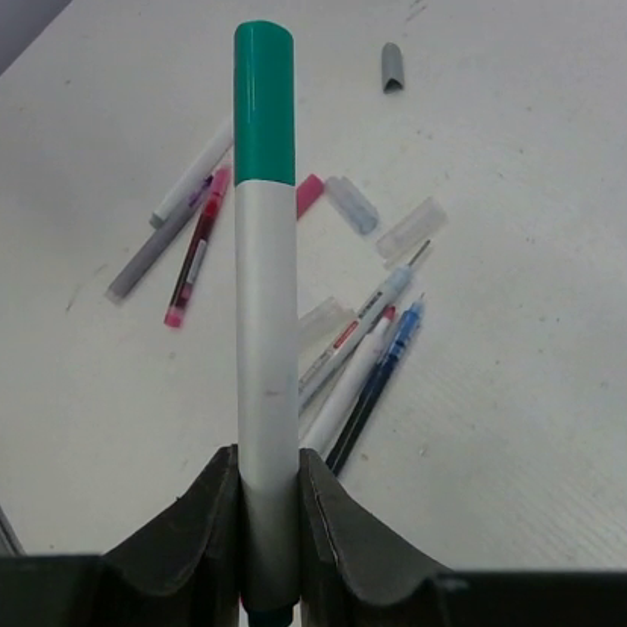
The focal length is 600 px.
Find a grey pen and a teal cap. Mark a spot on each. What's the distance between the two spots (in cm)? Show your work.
Grey pen: at (182, 212), depth ≈ 38.9 cm
Teal cap: at (264, 44), depth ≈ 11.2 cm
Offset across the image ≈ 7.0 cm
Depth offset = 38.9 − 11.2 = 27.7 cm
Total distance = √(offset across the image² + depth offset²) = √(7.0² + 27.7²) = 28.6 cm
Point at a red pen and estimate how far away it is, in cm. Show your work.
Location: (220, 185)
Opposite edges: (171, 327), (225, 166)
Apparent span = √((225 − 171)² + (327 − 166)²) = 170 px
Physical span ≈ 11.3 cm
Distance = focal length × physical span ÷ apparent span = 600 × 11.3 ÷ 170 = 39.9 cm
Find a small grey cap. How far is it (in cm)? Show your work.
Location: (391, 59)
Opposite edges: (393, 43), (393, 90)
Apparent span = 90 − 43 = 47 px
Physical span ≈ 3.0 cm
Distance = focal length × physical span ÷ apparent span = 600 × 3.0 ÷ 47 = 38.3 cm
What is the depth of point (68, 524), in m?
0.35
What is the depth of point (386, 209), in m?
0.34
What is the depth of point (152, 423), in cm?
35.3
